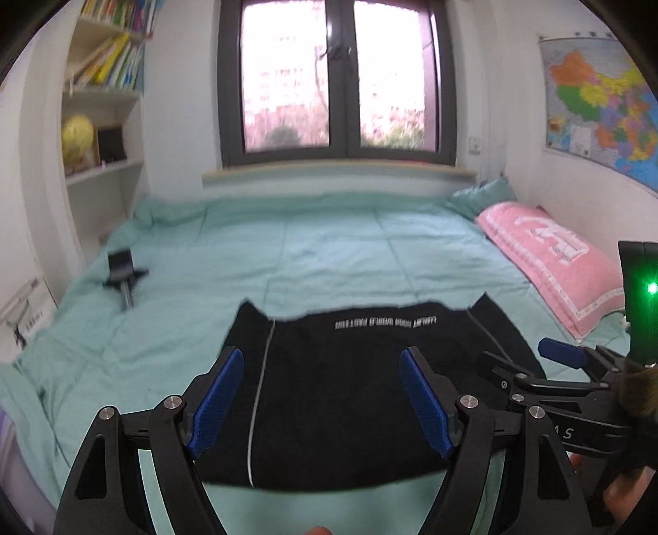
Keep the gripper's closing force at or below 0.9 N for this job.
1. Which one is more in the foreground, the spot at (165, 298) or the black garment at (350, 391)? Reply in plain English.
The black garment at (350, 391) is nearer.
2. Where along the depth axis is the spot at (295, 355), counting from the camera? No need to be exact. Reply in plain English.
0.37 metres.
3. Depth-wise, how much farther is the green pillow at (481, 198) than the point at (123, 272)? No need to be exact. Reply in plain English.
Roughly 0.34 metres farther from the camera.
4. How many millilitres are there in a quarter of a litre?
There are 250 millilitres in a quarter of a litre.
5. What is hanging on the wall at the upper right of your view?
A colourful map
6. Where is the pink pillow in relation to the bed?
The pink pillow is on the bed.
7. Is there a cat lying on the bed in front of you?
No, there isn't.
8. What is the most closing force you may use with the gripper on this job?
0.9 N
